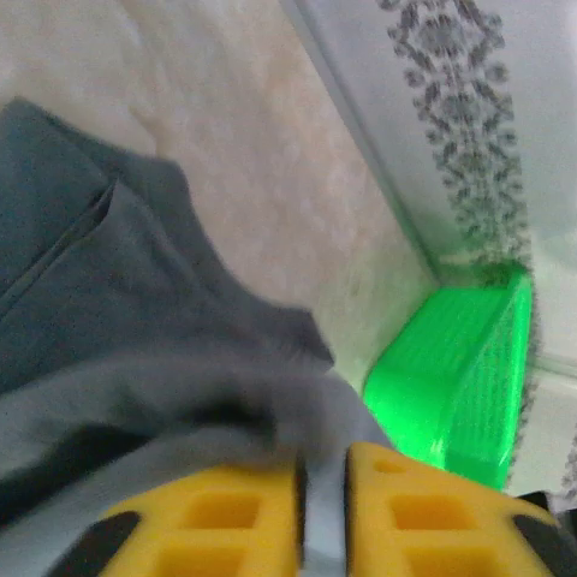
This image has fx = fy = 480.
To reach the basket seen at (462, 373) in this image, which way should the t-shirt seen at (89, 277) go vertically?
Down

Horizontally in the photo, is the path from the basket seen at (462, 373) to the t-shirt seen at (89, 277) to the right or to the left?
Left

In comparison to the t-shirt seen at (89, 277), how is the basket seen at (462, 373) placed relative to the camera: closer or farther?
Farther

